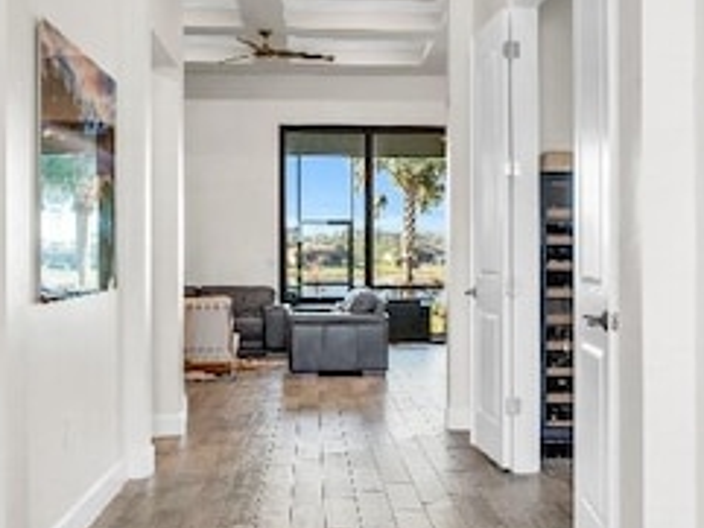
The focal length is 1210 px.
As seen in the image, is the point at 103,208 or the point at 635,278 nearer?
the point at 635,278

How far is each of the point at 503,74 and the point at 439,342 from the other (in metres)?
8.47

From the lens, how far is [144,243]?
5.48 metres

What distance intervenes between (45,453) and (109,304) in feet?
3.87

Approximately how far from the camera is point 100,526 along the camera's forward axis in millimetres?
4633

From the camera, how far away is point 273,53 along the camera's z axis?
32.1 ft

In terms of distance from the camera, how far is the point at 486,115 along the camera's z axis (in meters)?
5.91

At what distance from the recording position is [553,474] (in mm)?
5584

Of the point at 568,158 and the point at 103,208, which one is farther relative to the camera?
the point at 568,158

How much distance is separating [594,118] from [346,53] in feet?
27.3

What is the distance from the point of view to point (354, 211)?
13584 mm

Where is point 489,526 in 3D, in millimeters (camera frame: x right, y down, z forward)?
(521, 992, 4564)

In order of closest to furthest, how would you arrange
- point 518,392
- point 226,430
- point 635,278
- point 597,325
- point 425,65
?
point 635,278 → point 597,325 → point 518,392 → point 226,430 → point 425,65

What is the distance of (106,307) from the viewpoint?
4998mm

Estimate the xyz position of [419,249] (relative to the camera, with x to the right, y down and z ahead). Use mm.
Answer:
(789, -169, 14072)

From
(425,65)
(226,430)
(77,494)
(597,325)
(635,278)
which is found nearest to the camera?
(635,278)

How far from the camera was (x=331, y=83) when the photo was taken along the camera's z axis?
1287cm

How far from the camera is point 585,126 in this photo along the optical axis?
3.92m

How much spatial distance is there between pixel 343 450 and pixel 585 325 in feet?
8.71

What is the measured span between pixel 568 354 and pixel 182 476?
1.90 metres

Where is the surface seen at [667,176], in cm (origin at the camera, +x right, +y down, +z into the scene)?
(80, -22, 305)

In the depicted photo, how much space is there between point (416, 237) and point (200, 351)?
401 centimetres

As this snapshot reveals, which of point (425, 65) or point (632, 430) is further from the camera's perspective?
point (425, 65)
